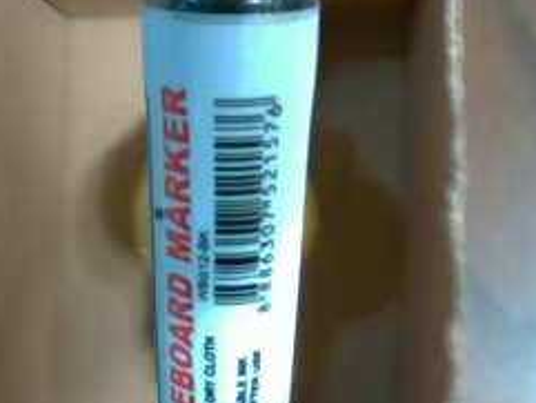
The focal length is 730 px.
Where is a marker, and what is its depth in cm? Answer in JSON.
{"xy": [232, 1], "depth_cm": 5.9}
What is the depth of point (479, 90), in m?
0.259
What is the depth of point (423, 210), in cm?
22.1
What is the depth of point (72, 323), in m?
0.281
